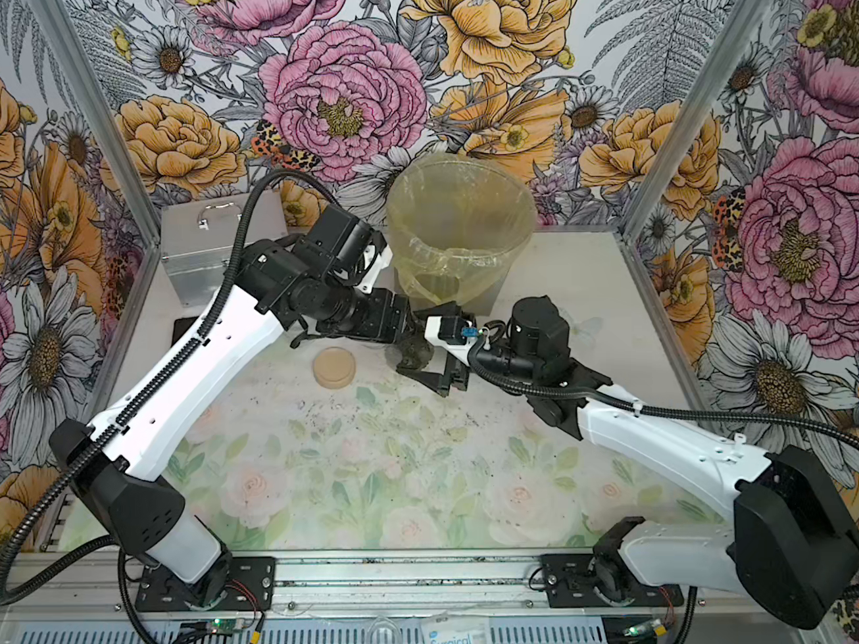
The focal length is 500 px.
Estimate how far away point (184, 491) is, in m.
0.84
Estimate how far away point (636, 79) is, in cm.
98.3
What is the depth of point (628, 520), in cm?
69.9
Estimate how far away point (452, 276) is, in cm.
80.1
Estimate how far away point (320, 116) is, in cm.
103.9
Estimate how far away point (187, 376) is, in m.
0.44
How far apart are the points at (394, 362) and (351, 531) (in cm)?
30.0
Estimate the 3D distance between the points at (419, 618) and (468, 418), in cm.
32.7
